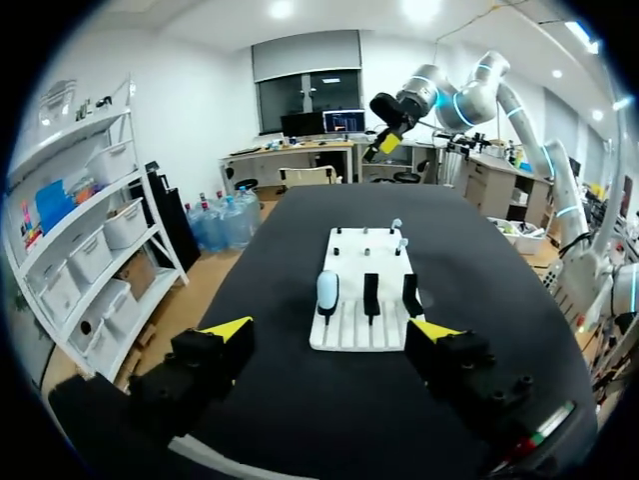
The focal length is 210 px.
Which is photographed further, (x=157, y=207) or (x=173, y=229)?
(x=173, y=229)

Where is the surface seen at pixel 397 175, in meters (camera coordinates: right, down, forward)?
(0.724, -0.721, 2.052)

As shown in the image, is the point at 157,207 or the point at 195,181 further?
the point at 195,181

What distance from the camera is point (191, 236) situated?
160.3cm

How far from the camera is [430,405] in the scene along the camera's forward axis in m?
0.162

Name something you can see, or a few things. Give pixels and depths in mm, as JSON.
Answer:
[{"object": "case", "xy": [328, 290], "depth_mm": 264}]

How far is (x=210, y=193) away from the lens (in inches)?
88.23

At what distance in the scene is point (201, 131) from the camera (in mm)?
1871

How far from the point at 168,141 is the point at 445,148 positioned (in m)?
3.051

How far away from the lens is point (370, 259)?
0.388m

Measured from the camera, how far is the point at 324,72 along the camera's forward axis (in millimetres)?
2269

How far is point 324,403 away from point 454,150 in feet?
8.216

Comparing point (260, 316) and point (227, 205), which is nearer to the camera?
point (260, 316)

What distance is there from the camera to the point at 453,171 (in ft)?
7.054

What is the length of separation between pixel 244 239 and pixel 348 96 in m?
2.392

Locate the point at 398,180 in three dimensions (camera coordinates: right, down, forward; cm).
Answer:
(71.4, -65.0, 200.4)

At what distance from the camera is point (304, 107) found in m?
2.607

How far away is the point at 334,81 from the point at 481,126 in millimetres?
2288
